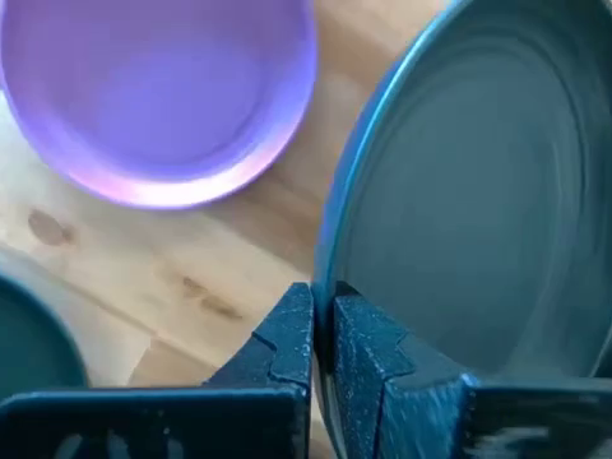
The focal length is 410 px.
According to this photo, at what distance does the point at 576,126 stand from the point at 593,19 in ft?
0.130

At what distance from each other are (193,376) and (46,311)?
0.351 ft

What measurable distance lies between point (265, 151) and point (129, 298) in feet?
0.461

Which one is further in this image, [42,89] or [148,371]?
[148,371]

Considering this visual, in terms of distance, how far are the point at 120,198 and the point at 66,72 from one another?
0.317 feet

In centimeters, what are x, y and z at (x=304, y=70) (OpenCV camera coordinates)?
(-0.2, -10.3, 26.9)

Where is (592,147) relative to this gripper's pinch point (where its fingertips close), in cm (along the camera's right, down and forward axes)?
(11.7, -5.4, 7.2)

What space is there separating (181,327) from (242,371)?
246 mm

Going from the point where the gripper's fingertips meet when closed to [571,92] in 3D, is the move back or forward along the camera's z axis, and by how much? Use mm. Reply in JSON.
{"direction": "forward", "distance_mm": 56}

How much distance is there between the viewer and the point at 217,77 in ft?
0.924

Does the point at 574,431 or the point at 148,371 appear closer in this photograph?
the point at 574,431

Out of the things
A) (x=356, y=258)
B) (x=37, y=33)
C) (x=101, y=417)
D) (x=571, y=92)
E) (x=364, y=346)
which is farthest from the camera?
(x=37, y=33)

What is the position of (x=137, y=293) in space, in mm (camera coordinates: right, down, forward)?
(-119, 45, 283)

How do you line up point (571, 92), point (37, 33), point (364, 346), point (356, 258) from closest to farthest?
point (364, 346) < point (356, 258) < point (571, 92) < point (37, 33)

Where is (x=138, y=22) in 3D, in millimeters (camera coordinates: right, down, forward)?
(-114, -141, 273)

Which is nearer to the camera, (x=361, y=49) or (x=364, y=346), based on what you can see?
(x=364, y=346)

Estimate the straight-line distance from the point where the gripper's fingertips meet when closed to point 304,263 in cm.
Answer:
18.7

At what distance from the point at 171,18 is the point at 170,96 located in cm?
5.3

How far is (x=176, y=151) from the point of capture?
281 mm

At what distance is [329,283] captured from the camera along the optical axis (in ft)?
0.317

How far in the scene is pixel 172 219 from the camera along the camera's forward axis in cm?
28.4

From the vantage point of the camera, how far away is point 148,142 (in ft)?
0.912

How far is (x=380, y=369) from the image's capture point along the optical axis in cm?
6.4

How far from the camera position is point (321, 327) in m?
0.093

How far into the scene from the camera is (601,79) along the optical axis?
16.8 cm

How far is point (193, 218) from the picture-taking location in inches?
11.23

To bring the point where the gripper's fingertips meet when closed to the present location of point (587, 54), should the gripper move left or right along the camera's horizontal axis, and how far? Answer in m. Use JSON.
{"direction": "right", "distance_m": 0.101}
